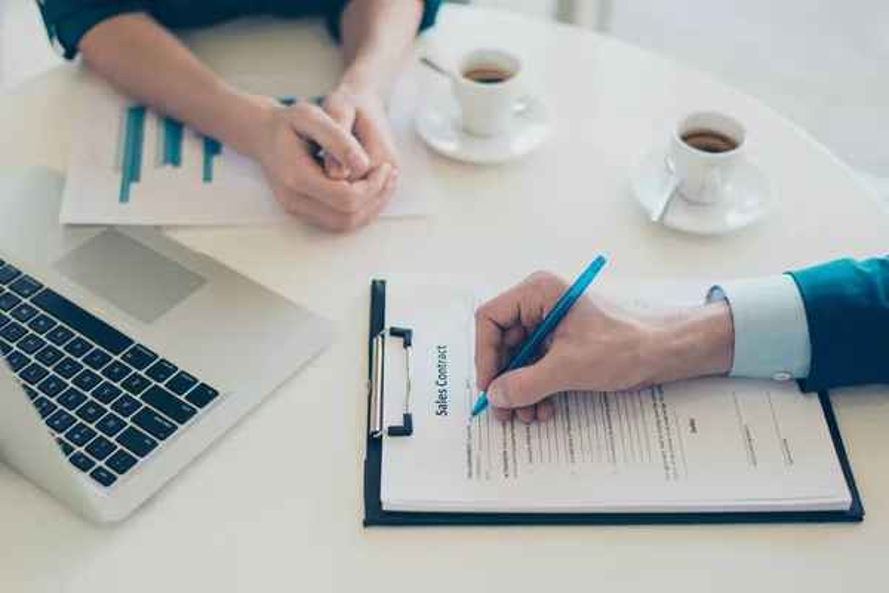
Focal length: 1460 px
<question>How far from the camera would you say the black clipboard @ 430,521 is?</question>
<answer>Somewhere near 92.6 cm.</answer>
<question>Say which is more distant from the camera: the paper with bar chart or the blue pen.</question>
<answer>the paper with bar chart</answer>
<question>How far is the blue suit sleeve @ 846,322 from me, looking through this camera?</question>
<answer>That's 99.3 cm.</answer>
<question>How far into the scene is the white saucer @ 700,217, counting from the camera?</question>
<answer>Estimated at 113.2 cm.</answer>
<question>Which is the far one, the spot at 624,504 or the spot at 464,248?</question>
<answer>The spot at 464,248 lies farther out.</answer>
